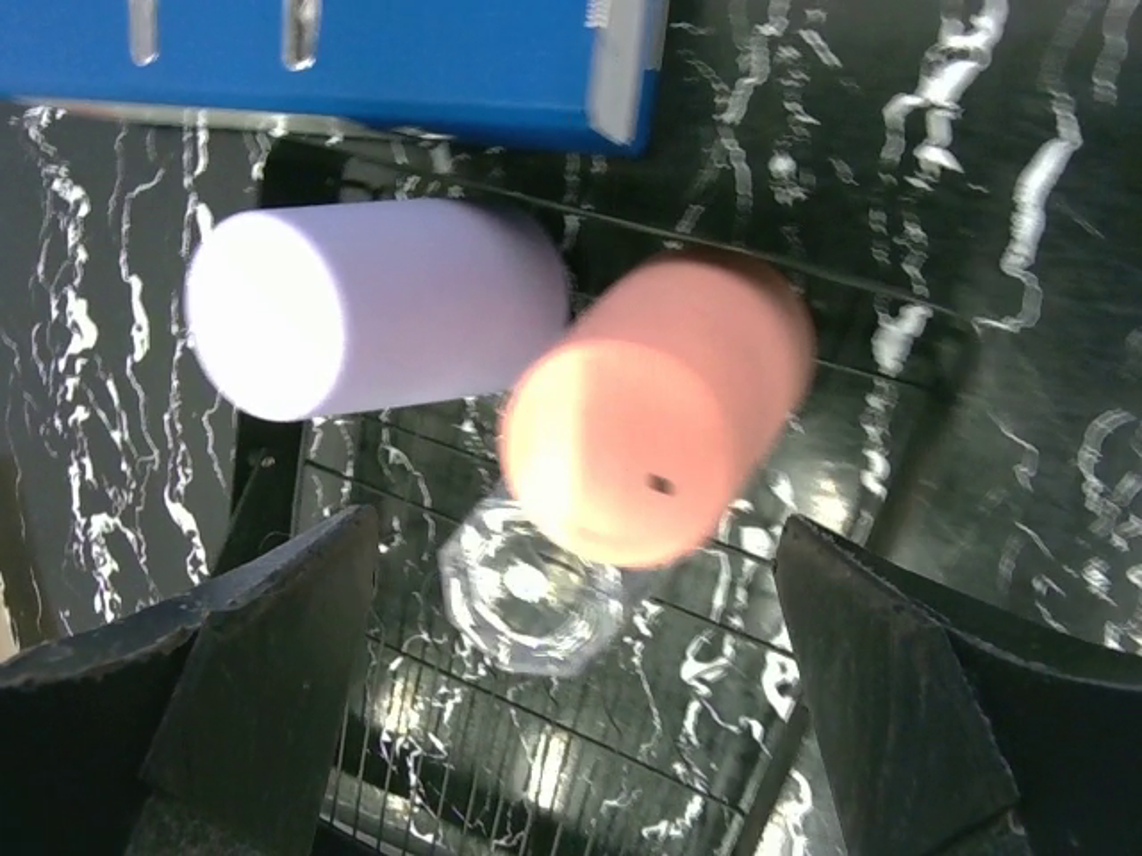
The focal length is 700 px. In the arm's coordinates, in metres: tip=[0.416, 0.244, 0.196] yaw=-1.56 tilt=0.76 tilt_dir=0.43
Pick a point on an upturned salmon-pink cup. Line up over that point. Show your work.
Upturned salmon-pink cup: pixel (652, 430)
Where the gripper would land: (611, 493)
Error right in the image ≈ 0.011 m
Error up in the image ≈ 0.017 m
Image right, in the arm's axes = (cos(yaw), sin(yaw)) = (cos(-1.56), sin(-1.56)) = (0.011, -1.000)
Image up, in the arm's axes = (-sin(yaw), cos(yaw)) = (1.000, 0.011)
Move = error right × image right + error up × image up = 0.011 × (0.011, -1.000) + 0.017 × (1.000, 0.011) = (0.017, -0.011) m
Target = tip + move = (0.416, 0.244) + (0.017, -0.011) = (0.433, 0.233) m
Length of the move = √(0.017² + (-0.011)²) = 0.02025 m
Lined up already (within 0.02 m)? 0.02025 ≥ 0.02, so no
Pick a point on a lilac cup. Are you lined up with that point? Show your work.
Lilac cup: pixel (359, 304)
Where the gripper would land: (611, 493)
Error right in the image ≈ -0.072 m
Error up in the image ≈ 0.048 m
Image right, in the arm's axes = (cos(yaw), sin(yaw)) = (cos(-1.56), sin(-1.56)) = (0.011, -1.000)
Image up, in the arm's axes = (-sin(yaw), cos(yaw)) = (1.000, 0.011)
Move = error right × image right + error up × image up = -0.072 × (0.011, -1.000) + 0.048 × (1.000, 0.011) = (0.047, 0.073) m
Target = tip + move = (0.416, 0.244) + (0.047, 0.073) = (0.463, 0.317) m
Length of the move = √(0.047² + 0.073²) = 0.087 m
Lined up (within 0.02 m)? 0.087 ≥ 0.02, so no
